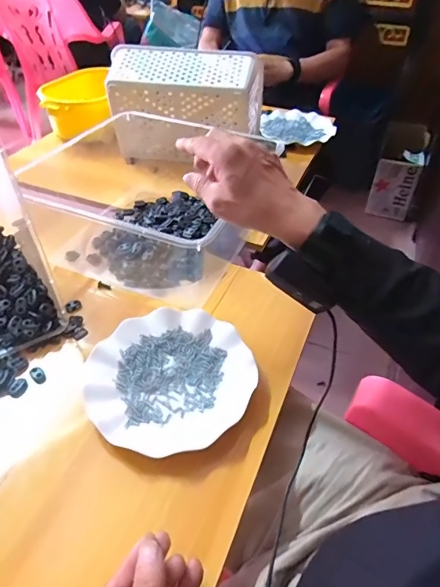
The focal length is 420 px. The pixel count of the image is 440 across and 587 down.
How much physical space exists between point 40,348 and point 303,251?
350 mm

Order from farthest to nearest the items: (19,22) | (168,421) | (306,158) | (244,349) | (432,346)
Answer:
(19,22)
(306,158)
(244,349)
(168,421)
(432,346)

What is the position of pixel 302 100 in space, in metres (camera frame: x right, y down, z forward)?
(0.263, -0.617, 1.285)

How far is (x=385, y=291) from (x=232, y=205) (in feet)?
0.542

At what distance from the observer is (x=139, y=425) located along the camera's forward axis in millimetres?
443

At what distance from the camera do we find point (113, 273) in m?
0.613

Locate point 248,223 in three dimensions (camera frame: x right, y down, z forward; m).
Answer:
(0.028, -0.069, 0.404)

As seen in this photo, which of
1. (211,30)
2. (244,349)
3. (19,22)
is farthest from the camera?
(19,22)

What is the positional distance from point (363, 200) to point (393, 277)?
56.15 inches

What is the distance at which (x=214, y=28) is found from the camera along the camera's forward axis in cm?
134.1

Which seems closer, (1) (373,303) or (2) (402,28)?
(1) (373,303)

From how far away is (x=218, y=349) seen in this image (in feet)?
1.663

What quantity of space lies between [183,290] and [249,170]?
0.857 ft

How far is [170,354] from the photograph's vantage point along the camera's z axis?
1.669 ft

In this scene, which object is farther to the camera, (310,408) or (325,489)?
(310,408)

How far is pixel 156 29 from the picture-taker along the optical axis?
5.320 ft

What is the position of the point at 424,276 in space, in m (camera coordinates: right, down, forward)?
(0.190, -0.017, 0.382)

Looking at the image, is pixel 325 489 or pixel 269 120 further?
pixel 269 120

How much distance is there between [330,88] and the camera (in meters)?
1.221

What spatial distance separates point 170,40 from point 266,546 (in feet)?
5.843

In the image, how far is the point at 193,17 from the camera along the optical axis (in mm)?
1584

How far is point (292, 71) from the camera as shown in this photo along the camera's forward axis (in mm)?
1219

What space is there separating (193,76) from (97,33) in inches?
48.21
